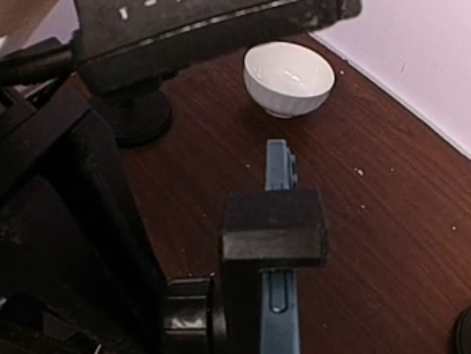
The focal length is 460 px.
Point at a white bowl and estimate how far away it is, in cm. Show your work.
Pixel: (288, 77)
Edges: (243, 80), (335, 80)
Span in pixels = 335 - 243 = 92 px
Real span: about 11.8 cm
Distance from the camera = focal length * real span / span in pixels = 460 * 11.8 / 92 = 59.0 cm
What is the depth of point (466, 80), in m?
0.611
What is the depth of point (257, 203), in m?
0.111
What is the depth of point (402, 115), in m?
0.664
